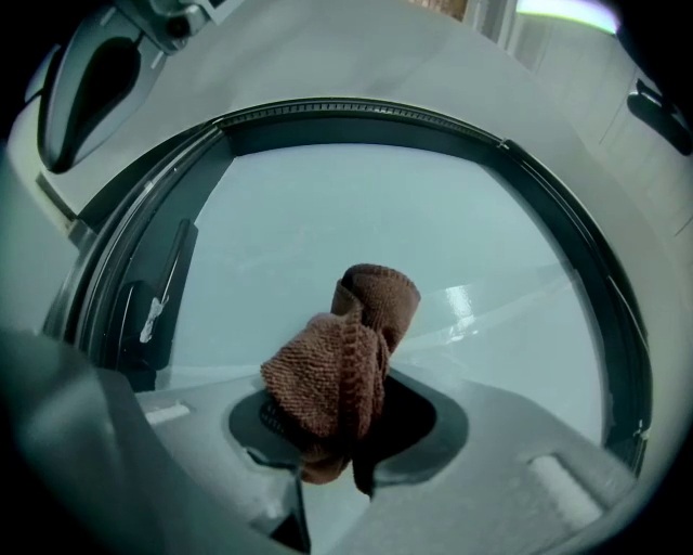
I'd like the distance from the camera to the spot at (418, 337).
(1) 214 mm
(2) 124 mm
2
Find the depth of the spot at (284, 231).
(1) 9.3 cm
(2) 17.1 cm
2
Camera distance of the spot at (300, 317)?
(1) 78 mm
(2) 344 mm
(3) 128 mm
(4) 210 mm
3
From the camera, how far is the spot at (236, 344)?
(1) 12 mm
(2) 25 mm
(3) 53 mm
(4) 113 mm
4
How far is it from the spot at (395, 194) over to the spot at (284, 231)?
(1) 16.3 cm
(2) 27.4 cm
1
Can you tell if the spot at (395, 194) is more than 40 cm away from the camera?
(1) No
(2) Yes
1
